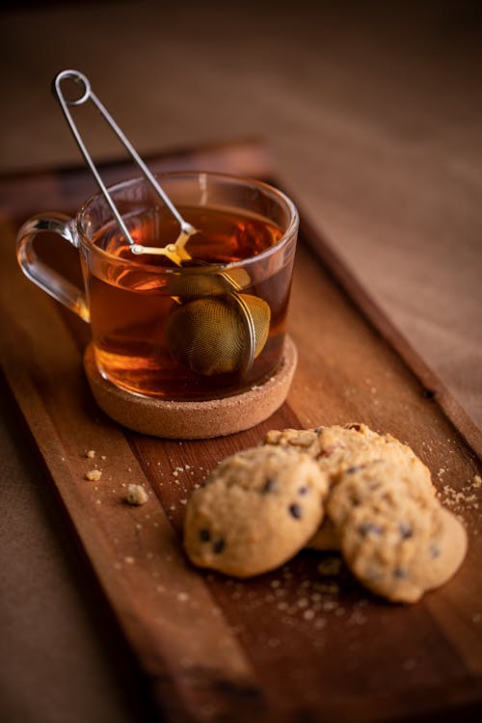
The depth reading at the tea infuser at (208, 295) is 59.2 centimetres.
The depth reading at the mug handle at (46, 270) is 65.0 centimetres.
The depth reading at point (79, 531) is 56.7 centimetres.
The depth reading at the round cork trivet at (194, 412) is 60.7 centimetres.
